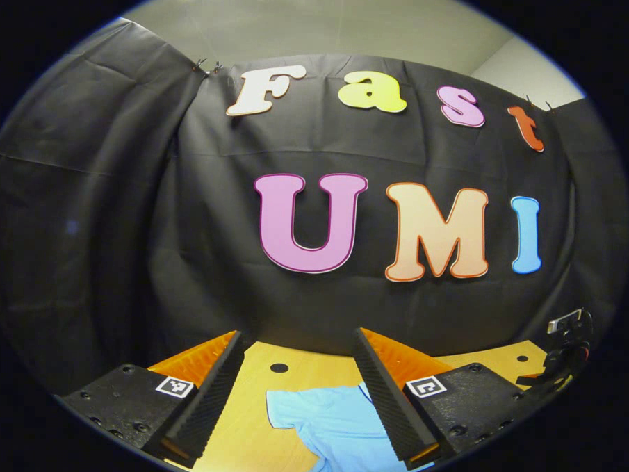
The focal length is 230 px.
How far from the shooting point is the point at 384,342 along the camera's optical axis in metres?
0.126

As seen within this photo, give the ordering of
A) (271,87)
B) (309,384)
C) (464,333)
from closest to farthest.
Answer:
(309,384), (464,333), (271,87)

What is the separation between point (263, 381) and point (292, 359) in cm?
13.7

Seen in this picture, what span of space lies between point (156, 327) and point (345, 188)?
0.866 metres

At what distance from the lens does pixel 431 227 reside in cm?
52.8

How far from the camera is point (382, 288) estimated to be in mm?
549

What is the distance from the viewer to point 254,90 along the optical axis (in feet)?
2.265

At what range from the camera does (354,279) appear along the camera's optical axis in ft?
1.841

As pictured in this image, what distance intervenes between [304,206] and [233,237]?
233 mm

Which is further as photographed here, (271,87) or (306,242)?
(271,87)

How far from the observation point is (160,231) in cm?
65.1

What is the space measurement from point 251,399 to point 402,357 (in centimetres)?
45.6

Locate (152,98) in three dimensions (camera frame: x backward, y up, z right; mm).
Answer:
(-521, 615, -616)

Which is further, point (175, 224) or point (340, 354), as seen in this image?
point (175, 224)

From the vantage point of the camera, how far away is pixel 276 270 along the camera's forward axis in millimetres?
598

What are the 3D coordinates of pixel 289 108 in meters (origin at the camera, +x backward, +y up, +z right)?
(-0.649, 0.503, -0.080)

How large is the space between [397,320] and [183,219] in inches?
29.80

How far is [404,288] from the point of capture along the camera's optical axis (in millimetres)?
539

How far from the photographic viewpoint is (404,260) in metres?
0.539

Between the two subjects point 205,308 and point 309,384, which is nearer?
point 309,384

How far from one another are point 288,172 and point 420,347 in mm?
706

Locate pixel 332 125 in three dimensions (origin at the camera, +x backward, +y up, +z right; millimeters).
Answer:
(-614, 390, 61)

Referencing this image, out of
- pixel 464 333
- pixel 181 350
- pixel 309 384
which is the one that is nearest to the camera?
pixel 309 384
